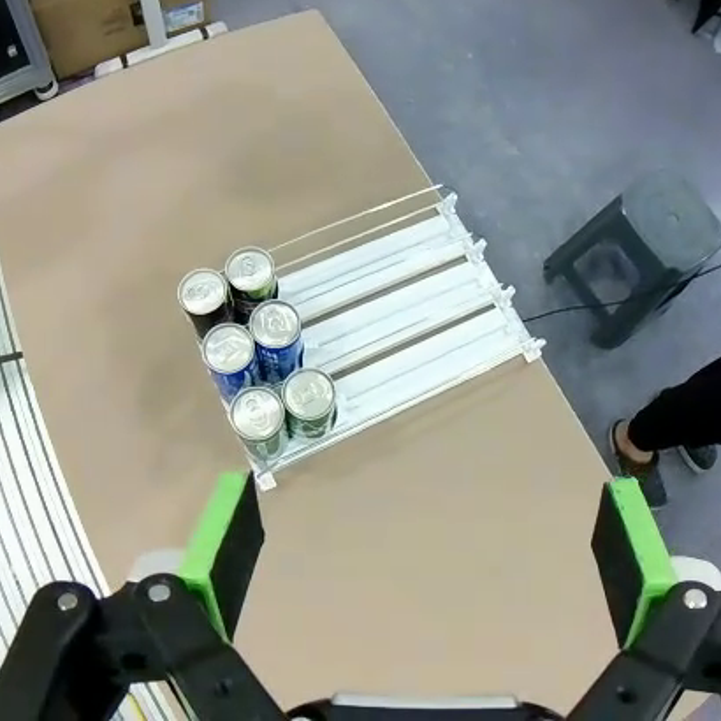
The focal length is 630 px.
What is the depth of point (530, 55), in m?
2.219
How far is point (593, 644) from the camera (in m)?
0.669
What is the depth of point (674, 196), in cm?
155.9
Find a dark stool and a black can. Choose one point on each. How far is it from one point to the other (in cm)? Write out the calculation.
Dark stool: pixel (658, 224), depth ≈ 151.5 cm
Black can: pixel (201, 294), depth ≈ 62.8 cm
Gap in the image plane ≈ 86.0 cm
Depth gap = 151.5 − 62.8 = 88.7 cm
Total distance = √(gap in the image plane² + depth gap²) = √(86.0² + 88.7²) = 123.5 cm
